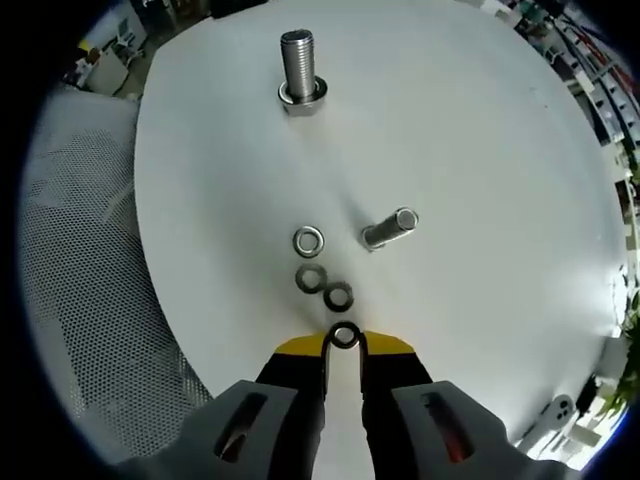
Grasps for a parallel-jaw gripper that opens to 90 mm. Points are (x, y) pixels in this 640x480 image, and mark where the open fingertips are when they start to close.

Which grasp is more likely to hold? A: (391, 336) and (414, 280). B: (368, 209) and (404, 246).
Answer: B

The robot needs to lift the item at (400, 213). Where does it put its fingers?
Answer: [[374, 261], [397, 206]]

